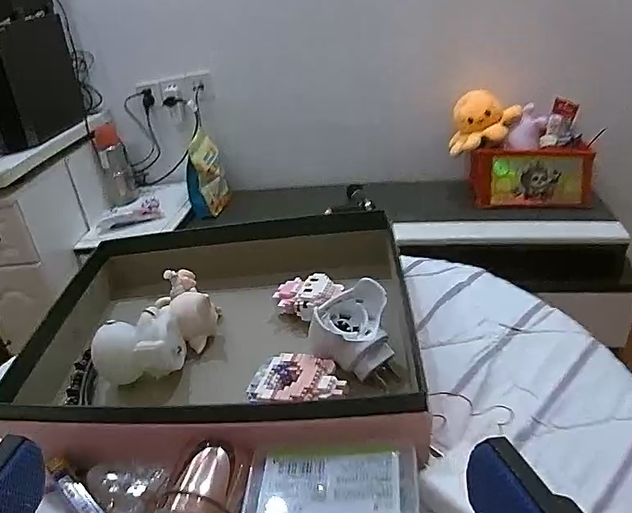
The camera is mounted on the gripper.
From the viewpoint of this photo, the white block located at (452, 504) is 23.1 centimetres away.
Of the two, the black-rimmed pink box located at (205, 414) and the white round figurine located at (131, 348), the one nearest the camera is the black-rimmed pink box.
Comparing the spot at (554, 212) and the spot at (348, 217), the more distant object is the spot at (554, 212).
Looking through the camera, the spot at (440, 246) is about 116.6 centimetres away.
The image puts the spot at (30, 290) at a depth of 122.7 centimetres.
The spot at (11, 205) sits 109.0 centimetres from the camera.
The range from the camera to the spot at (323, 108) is 142.9 centimetres.
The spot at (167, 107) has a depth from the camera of 146.7 centimetres.
